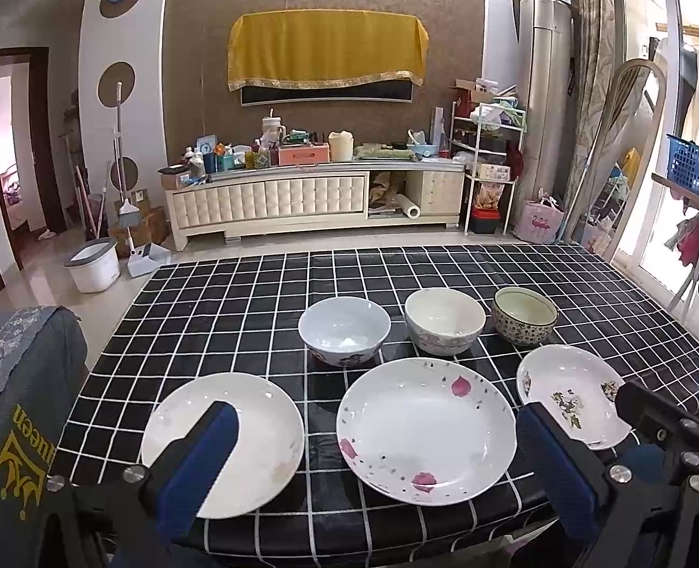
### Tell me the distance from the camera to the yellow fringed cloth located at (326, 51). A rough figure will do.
That's 157 centimetres.

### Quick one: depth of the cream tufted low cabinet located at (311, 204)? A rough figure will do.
178 centimetres from the camera.

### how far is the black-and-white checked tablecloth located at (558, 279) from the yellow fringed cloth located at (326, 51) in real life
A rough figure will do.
176 centimetres

